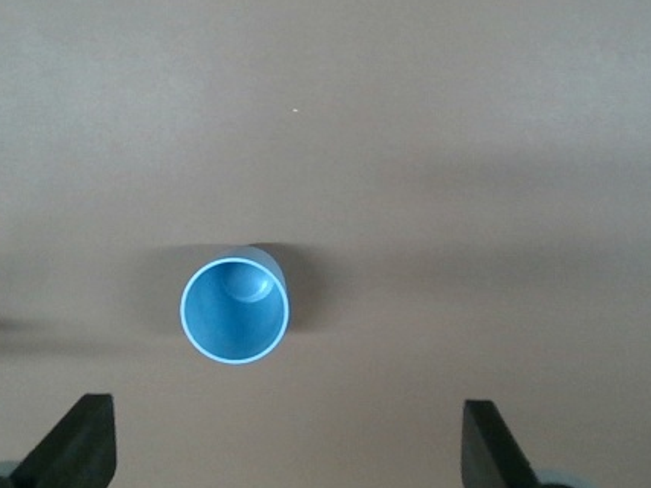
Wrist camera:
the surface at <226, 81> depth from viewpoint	19.7 inches
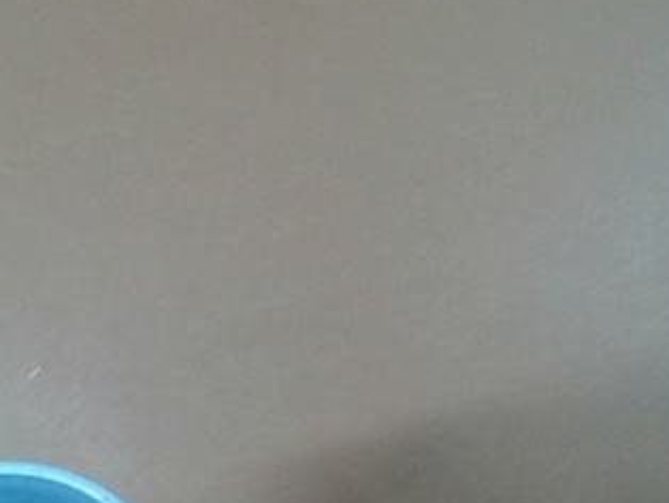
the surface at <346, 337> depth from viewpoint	14.6 inches
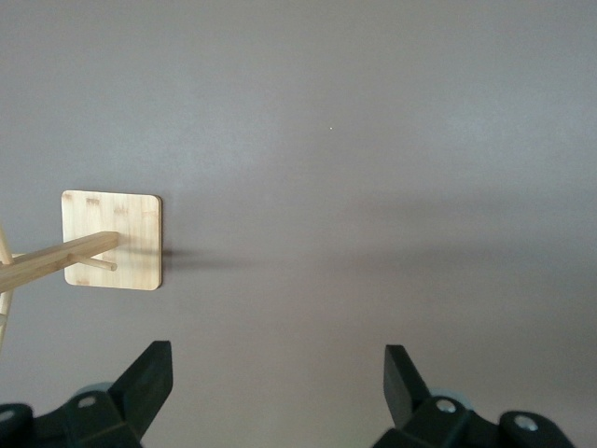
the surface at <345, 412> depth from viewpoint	25.2 inches
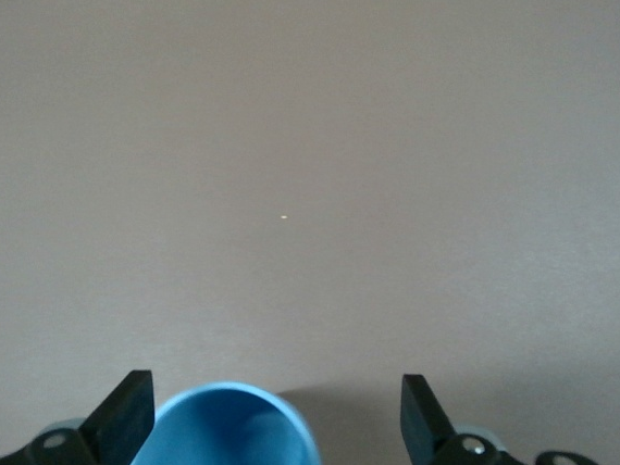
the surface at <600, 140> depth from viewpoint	12.3 inches
